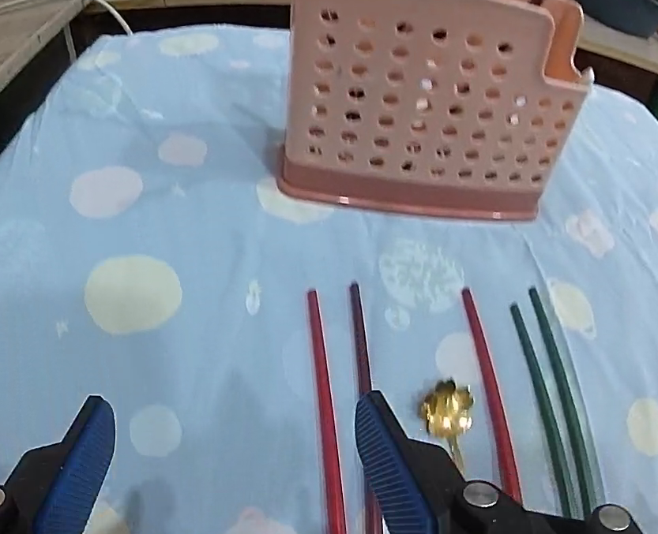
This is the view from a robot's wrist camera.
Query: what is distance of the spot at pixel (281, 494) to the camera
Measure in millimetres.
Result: Somewhere near 188mm.
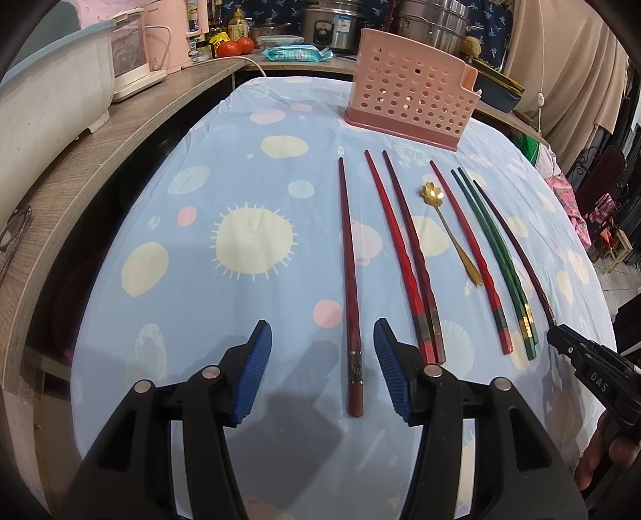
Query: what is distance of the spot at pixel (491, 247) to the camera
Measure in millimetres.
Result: Somewhere near 207mm.
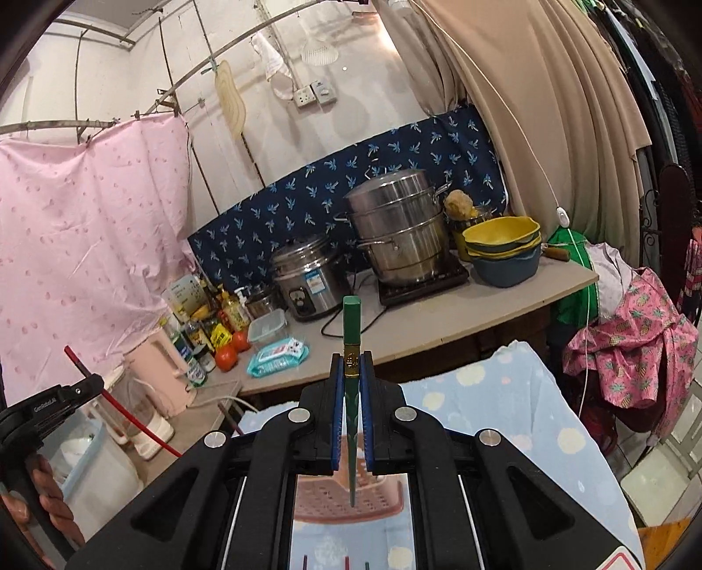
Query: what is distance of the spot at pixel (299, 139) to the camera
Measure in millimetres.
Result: Somewhere near 1067mm.
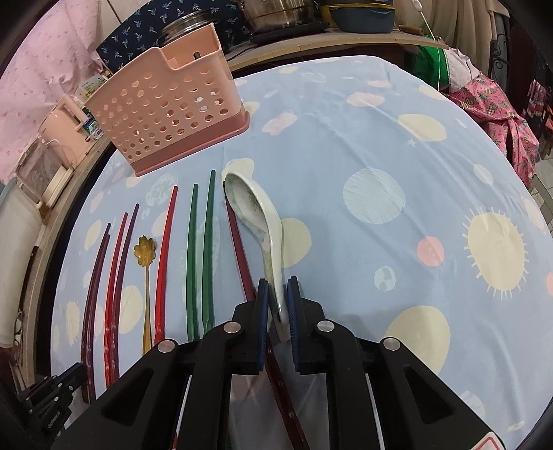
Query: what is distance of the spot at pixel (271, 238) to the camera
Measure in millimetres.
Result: Somewhere near 131mm.
